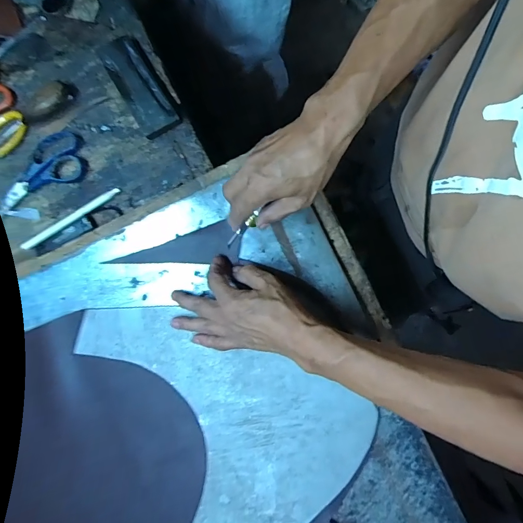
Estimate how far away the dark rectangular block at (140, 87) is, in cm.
49.8
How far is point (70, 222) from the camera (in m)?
0.47
